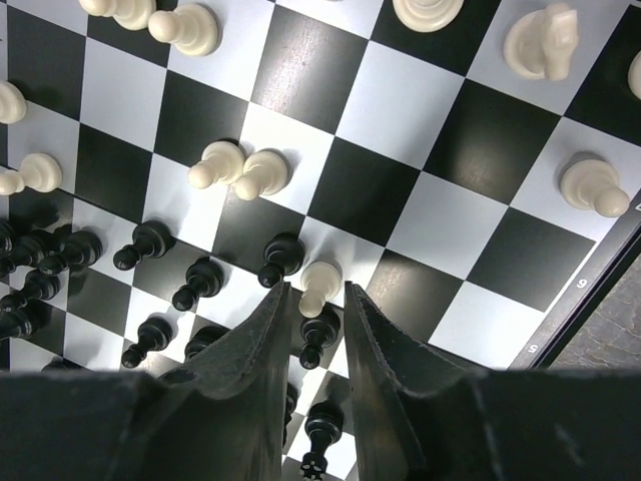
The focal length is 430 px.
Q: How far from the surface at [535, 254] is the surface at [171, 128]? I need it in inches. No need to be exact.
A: 5
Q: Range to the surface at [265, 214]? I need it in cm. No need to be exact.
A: 16
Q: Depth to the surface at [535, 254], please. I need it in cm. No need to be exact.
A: 15
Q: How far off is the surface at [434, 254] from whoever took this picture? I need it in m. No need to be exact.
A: 0.16
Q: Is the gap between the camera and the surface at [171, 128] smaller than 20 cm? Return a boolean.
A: True
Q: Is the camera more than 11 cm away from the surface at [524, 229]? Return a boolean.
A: True
